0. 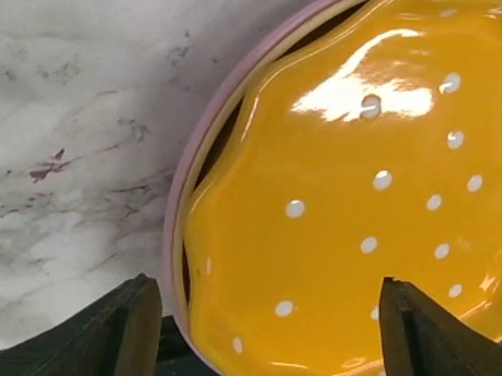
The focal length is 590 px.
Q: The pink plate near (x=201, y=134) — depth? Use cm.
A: around 20 centimetres
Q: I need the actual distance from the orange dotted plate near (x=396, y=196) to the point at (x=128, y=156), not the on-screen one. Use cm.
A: around 11 centimetres
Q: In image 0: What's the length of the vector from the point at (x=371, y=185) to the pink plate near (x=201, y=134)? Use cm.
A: around 7 centimetres
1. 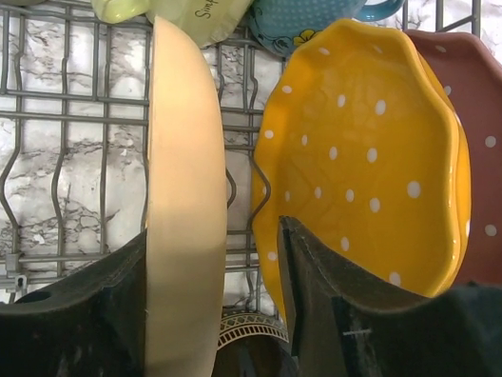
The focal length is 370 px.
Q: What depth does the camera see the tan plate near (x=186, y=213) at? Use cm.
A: around 10 centimetres
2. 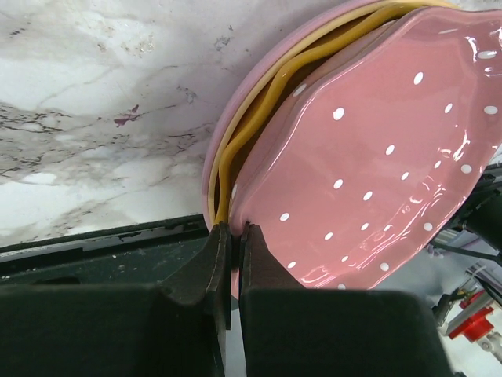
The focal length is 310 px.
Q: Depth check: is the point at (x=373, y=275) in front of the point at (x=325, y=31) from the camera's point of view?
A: no
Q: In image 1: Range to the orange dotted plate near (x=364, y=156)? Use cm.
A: around 21 centimetres
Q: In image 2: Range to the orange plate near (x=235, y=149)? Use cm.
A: around 15 centimetres
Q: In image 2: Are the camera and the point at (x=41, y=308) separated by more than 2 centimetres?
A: yes
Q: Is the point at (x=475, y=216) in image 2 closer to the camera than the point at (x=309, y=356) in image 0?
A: no
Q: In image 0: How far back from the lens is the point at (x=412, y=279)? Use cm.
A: around 26 centimetres
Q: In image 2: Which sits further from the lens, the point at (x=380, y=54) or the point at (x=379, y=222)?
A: the point at (x=379, y=222)
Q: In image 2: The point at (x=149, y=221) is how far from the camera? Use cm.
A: around 20 centimetres
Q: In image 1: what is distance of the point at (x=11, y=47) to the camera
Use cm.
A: around 26 centimetres
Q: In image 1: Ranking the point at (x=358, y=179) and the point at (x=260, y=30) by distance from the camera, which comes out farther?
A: the point at (x=260, y=30)
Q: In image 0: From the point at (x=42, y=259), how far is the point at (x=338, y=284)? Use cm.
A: around 12 centimetres
